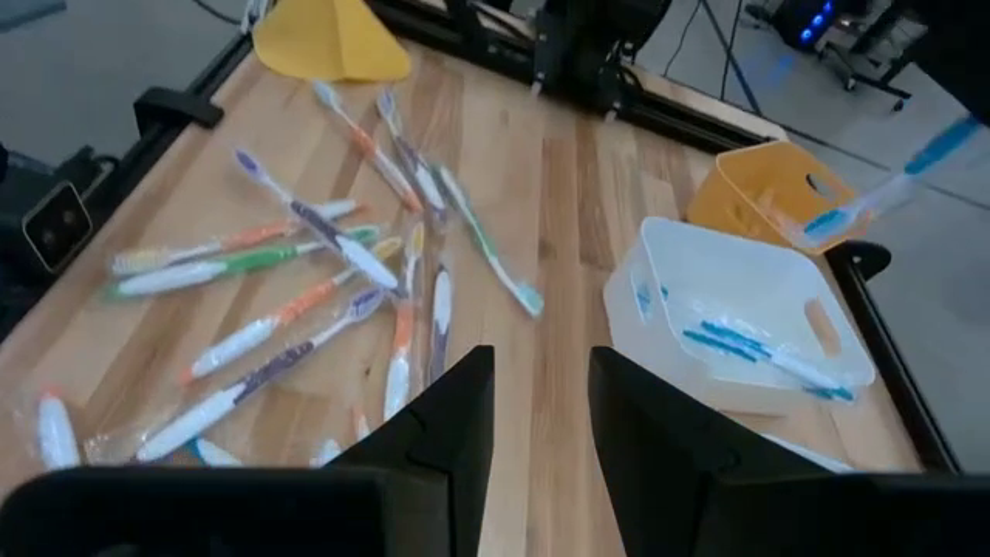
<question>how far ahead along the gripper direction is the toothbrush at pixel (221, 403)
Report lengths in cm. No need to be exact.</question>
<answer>15 cm</answer>
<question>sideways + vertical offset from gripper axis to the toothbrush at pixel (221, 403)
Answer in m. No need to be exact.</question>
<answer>left 0.17 m, then down 0.11 m</answer>
